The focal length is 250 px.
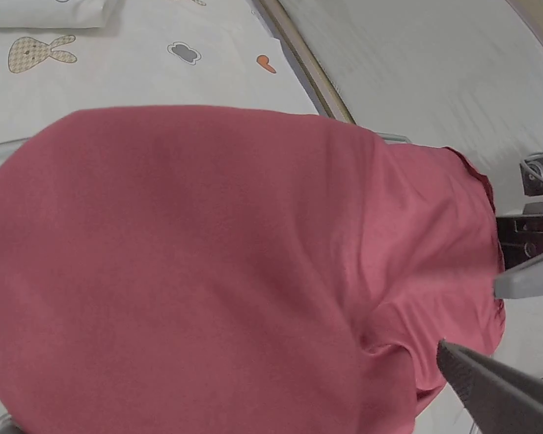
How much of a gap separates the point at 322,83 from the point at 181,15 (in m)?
0.26

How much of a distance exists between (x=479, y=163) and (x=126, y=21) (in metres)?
0.51

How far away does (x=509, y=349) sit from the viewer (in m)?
0.27

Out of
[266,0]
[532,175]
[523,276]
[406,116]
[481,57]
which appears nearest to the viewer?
[523,276]

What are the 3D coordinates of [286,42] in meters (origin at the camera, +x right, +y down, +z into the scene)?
(0.019, -0.343, 0.446)

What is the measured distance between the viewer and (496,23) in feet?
0.64

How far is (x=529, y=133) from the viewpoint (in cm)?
20.2

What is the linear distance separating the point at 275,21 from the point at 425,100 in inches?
14.35

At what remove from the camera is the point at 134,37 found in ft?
0.90

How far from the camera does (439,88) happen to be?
0.908 feet

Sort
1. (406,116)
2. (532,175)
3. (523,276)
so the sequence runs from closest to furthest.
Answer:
(523,276) → (532,175) → (406,116)

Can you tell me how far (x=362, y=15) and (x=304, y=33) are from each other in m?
0.13

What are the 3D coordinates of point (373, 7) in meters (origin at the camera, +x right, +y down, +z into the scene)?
(0.147, -0.335, 0.311)

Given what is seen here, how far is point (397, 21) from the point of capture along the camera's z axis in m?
0.29

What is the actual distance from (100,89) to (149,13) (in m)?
0.18

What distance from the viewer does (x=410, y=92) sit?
1.016 ft

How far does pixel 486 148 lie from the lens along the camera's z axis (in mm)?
248

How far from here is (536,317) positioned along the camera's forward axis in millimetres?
227

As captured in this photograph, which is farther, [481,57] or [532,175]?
[481,57]

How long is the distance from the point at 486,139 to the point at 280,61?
365mm

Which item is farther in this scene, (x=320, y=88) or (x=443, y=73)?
(x=320, y=88)

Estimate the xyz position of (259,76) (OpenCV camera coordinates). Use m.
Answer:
(-0.023, -0.220, 0.375)

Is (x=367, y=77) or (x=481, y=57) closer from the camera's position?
(x=481, y=57)
